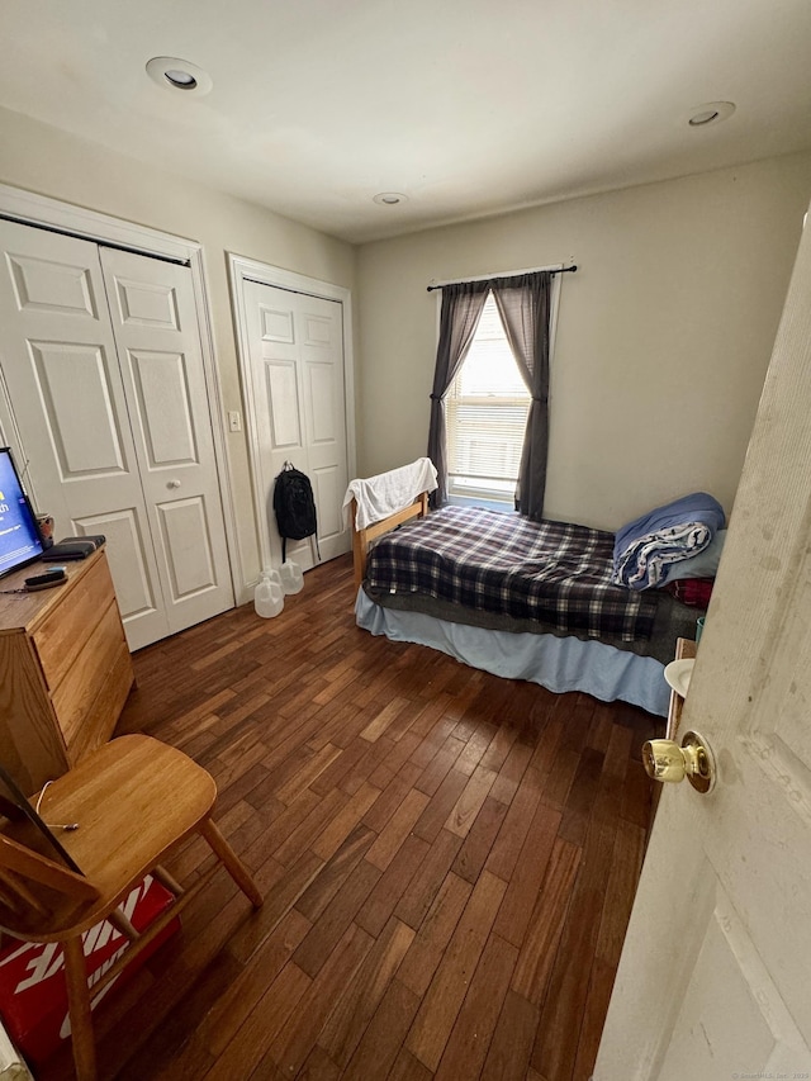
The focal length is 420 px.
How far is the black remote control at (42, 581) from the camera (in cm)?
147.9
